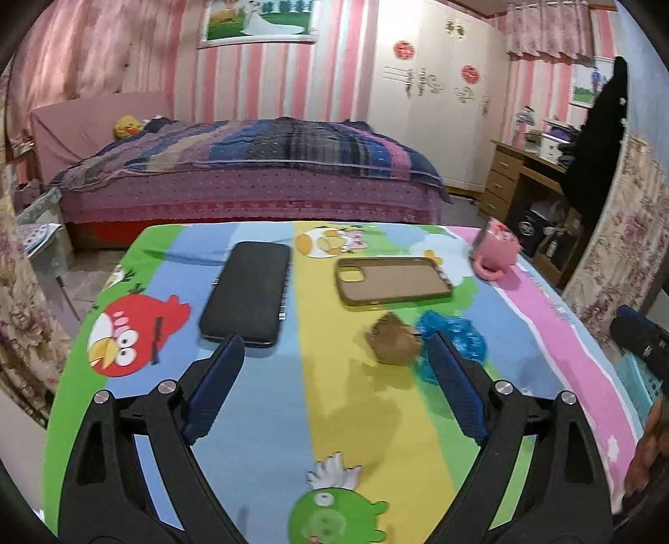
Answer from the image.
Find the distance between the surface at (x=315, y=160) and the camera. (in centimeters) 96.1 cm, roughly.
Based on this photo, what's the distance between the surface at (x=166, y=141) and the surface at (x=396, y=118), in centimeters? ~194.6 cm
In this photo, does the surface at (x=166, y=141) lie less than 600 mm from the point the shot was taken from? No
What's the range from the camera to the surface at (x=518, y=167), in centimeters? Approximately 156.9 cm.
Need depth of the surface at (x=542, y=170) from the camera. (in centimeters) Approximately 138.7 cm.
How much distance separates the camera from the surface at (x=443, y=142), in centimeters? Roughly 225.5 cm from the viewpoint.
